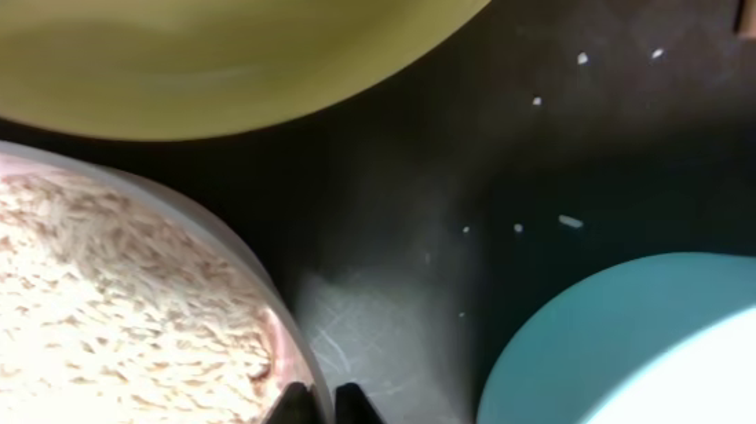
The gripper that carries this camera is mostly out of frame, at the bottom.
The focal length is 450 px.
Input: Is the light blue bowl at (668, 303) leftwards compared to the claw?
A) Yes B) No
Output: B
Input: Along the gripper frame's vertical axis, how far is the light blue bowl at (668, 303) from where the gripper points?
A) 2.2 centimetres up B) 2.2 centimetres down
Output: A
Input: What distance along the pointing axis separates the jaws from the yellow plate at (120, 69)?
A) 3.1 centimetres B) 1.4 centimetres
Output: A
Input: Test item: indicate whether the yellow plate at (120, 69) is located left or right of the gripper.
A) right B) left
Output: B
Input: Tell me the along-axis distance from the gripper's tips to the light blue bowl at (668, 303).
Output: 0.7 centimetres
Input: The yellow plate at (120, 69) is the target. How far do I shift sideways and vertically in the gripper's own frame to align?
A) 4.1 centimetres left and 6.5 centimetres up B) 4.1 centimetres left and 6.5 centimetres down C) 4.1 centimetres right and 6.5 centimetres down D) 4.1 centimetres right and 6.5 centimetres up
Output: A
